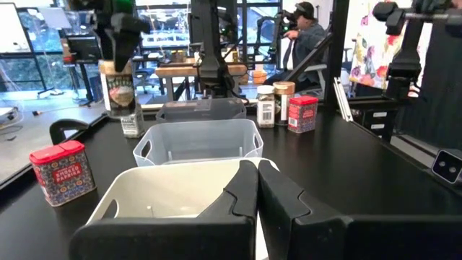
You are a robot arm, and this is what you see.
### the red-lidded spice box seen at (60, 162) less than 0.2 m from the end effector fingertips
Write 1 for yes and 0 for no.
0

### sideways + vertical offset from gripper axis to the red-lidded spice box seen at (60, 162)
left: 0.276 m / down: 0.109 m

